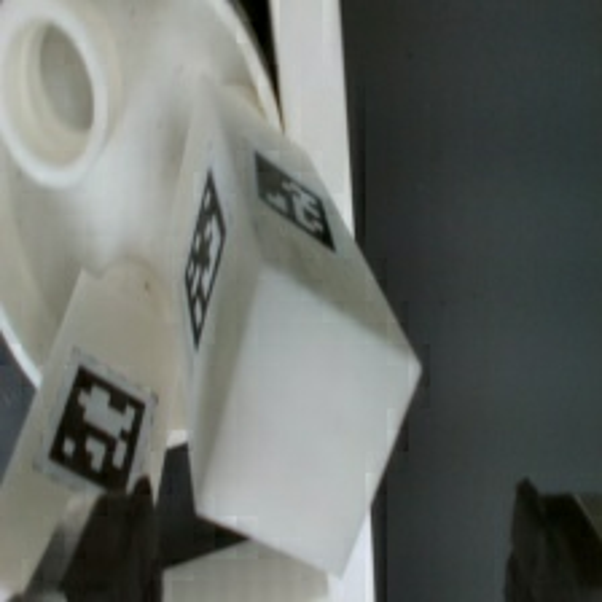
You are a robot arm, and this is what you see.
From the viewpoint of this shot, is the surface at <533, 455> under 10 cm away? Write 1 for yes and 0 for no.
0
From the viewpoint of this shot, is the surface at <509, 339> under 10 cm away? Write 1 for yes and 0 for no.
0
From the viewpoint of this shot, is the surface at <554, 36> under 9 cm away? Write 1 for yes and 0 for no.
0
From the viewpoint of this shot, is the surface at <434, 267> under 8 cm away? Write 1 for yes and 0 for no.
0
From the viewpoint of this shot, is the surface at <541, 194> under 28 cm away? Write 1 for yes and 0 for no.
1
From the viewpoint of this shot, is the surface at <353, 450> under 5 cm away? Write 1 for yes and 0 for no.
0
